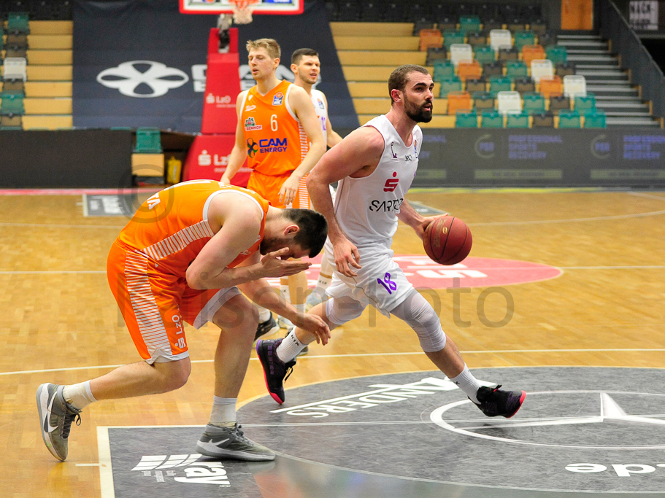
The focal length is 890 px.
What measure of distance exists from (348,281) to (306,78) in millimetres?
2833

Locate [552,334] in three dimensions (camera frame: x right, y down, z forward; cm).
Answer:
(163, 63, 661)

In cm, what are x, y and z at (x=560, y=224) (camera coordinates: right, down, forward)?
(337, -36, 1319)

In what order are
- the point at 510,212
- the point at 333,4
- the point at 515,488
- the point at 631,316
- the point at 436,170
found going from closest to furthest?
the point at 515,488
the point at 631,316
the point at 510,212
the point at 436,170
the point at 333,4

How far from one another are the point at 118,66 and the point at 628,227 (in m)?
13.8

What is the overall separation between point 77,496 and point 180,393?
1.55 m

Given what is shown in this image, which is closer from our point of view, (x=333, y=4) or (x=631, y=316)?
(x=631, y=316)

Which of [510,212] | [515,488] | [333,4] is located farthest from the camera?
[333,4]

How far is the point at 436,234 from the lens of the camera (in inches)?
184

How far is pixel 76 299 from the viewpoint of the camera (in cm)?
778

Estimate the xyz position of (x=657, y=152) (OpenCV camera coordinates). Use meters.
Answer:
(7.01, -2.10, 19.34)

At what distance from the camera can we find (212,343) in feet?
20.7

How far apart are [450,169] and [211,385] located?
1432 cm

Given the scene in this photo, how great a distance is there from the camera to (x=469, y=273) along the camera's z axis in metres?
9.01

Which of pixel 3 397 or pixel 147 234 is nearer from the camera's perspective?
pixel 147 234

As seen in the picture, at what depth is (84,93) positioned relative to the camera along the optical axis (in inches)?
828

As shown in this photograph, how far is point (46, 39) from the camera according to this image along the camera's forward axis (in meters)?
21.8

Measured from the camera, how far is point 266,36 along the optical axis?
73.9 feet

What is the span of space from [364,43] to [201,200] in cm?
2002

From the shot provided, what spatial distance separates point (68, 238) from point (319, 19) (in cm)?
1335

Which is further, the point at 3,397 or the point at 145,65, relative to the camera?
the point at 145,65

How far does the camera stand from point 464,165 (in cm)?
1897

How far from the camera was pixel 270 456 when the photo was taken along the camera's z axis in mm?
3947
